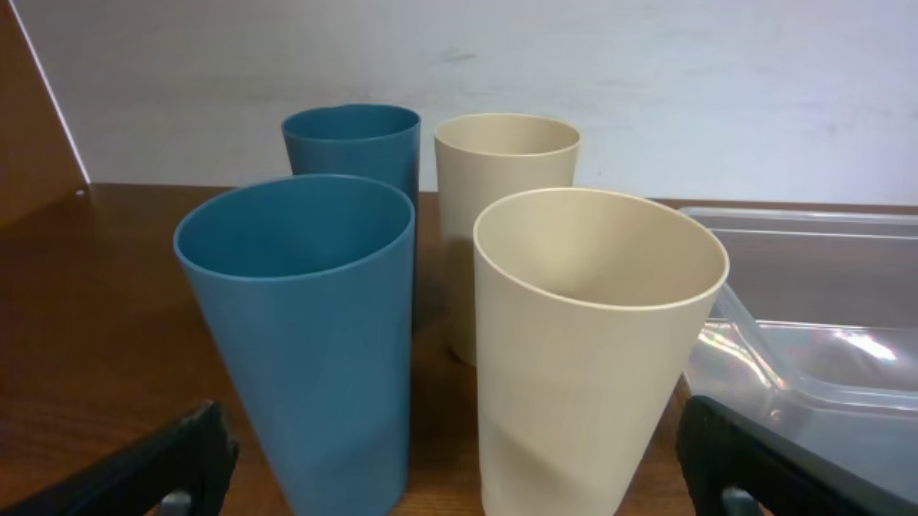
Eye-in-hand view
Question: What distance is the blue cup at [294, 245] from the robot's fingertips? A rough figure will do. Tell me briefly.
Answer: 162 millimetres, roughly.

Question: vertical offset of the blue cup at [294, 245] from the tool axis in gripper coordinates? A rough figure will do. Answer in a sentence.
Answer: Shift 23 millimetres down.

